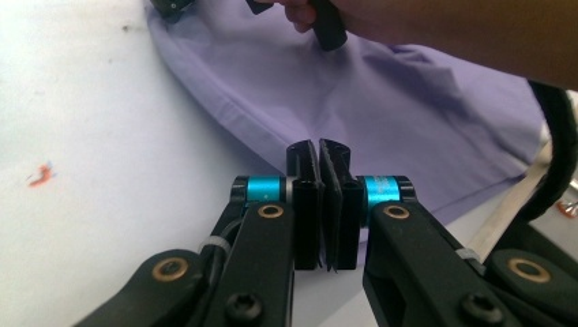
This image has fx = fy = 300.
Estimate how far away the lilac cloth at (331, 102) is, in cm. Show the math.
True size ≈ 29.0 cm
Edge pixels: (157, 46), (518, 162)
Apparent size = √((518 − 157)² + (162 − 46)²) = 379 px
Distance = focal length × true size / apparent size = 300 × 29.0 / 379 = 23.0 cm
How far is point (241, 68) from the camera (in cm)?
21.6
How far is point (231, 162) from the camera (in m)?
0.166
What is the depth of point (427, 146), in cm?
21.9
